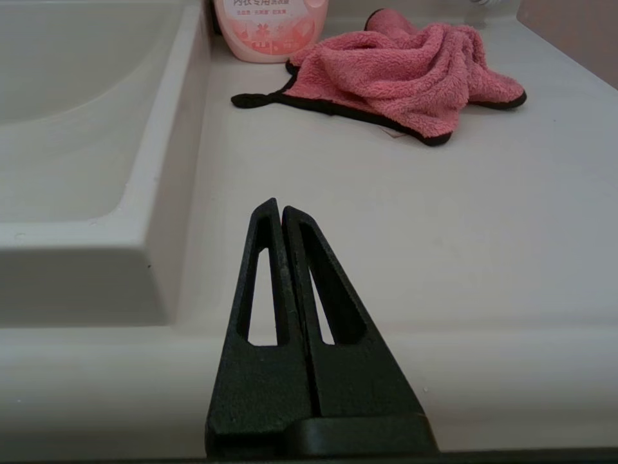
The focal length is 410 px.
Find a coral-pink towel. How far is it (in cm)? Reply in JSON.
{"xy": [401, 77], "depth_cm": 30.3}
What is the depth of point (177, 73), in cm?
27.3
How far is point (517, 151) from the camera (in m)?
0.297
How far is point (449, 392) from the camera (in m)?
0.176
